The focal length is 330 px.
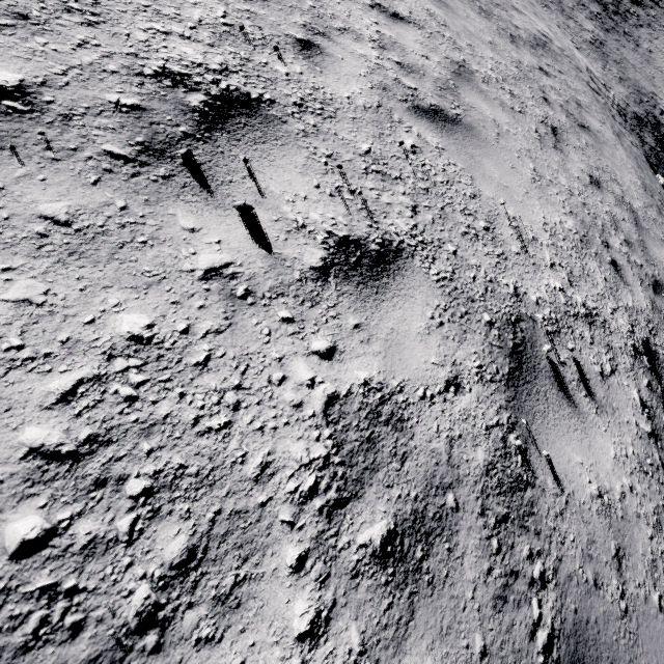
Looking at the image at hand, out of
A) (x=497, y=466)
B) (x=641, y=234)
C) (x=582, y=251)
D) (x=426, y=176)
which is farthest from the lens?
(x=641, y=234)

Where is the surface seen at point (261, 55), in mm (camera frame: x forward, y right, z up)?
(2145, -452, 1786)

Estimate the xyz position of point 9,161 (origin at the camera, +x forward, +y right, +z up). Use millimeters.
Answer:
(1075, -1043, 553)

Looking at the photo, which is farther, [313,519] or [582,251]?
[582,251]

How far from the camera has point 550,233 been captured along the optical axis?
3.31 meters

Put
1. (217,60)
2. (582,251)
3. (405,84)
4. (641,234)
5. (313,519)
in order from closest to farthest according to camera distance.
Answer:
(313,519)
(217,60)
(405,84)
(582,251)
(641,234)

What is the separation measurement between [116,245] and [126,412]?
573mm

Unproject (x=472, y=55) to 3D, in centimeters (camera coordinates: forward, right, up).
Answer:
(499, 211, 415)

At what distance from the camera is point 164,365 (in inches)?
40.4

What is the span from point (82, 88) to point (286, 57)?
58.9 inches

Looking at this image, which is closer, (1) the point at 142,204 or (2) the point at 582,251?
(1) the point at 142,204

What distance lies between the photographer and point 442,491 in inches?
51.7

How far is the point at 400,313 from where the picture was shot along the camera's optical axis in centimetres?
166

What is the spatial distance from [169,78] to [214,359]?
1471mm

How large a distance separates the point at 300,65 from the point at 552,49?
11718 mm

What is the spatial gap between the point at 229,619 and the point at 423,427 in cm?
92

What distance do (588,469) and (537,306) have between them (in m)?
1.13

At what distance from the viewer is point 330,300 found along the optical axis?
148 cm

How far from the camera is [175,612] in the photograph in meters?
0.80

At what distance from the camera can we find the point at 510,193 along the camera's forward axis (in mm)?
3254

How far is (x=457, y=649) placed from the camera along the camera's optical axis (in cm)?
108

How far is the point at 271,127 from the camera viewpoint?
183 centimetres

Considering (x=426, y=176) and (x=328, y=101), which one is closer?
(x=328, y=101)
